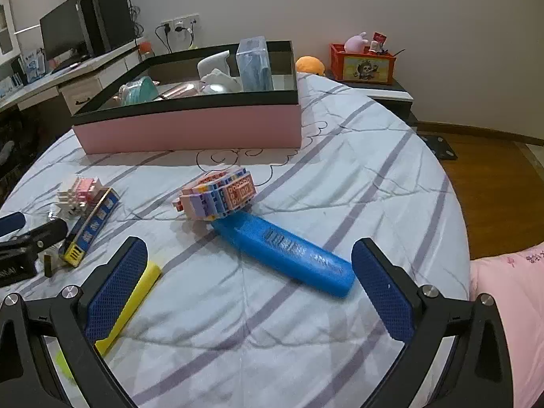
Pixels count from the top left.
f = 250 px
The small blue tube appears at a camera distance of 13 cm.
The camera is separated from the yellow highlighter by 14 cm.
